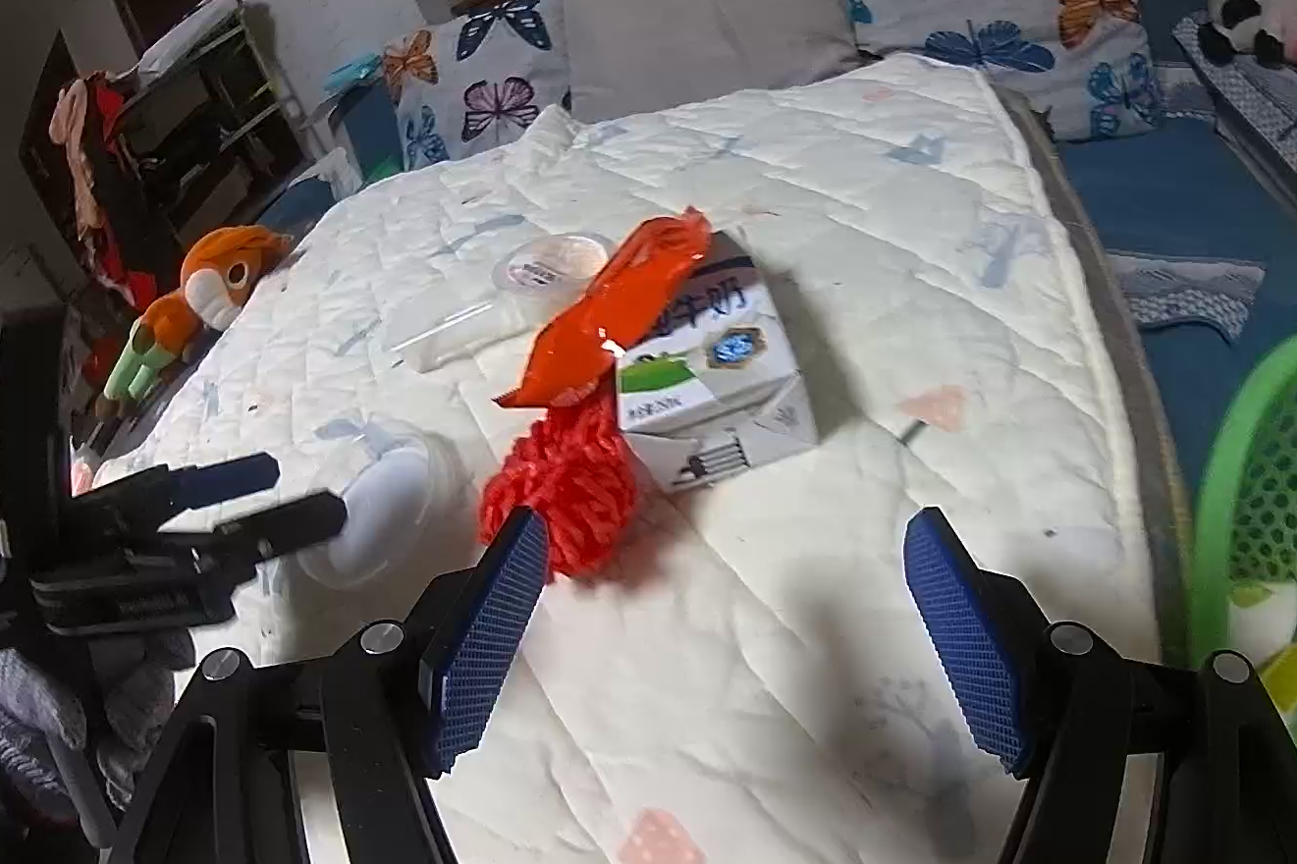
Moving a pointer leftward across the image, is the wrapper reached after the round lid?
No.
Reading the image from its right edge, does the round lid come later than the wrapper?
Yes.
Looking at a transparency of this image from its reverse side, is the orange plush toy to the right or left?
Right.
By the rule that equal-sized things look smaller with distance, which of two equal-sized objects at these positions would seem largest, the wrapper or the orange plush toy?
The wrapper.
